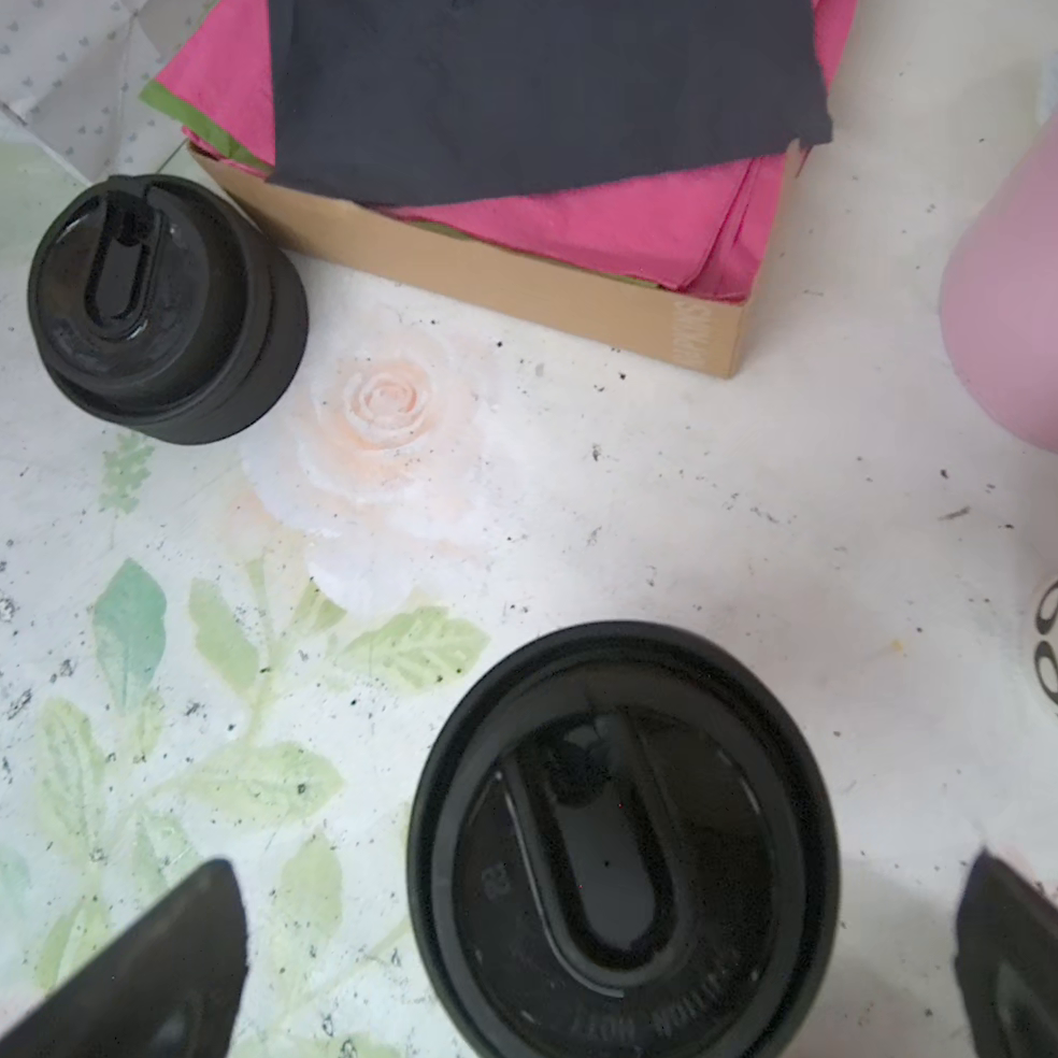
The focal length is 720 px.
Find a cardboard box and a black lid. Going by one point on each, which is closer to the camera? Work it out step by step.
Cardboard box: at (630, 315), depth ≈ 25.1 cm
Black lid: at (623, 826), depth ≈ 13.6 cm
Depths: 13.6 < 25.1
Answer: black lid
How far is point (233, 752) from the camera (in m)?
0.268
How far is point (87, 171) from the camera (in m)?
0.297
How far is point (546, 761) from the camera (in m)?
0.139
